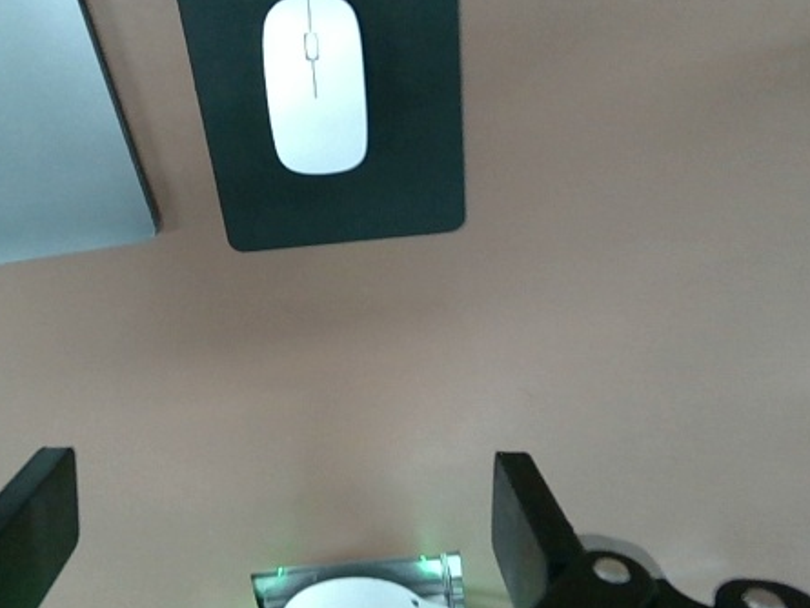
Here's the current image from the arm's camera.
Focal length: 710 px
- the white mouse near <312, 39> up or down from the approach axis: up
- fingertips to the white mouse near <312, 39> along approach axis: 0.26 m
